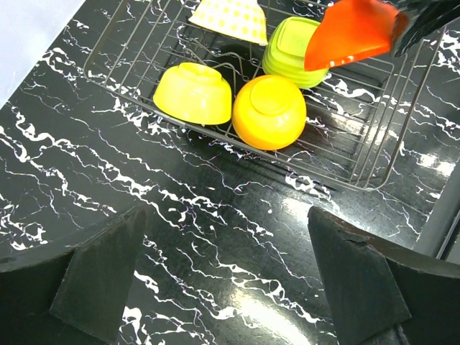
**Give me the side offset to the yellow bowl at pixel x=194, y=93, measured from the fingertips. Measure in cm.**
4.6 cm left

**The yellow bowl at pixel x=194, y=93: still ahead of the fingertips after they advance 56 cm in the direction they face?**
no

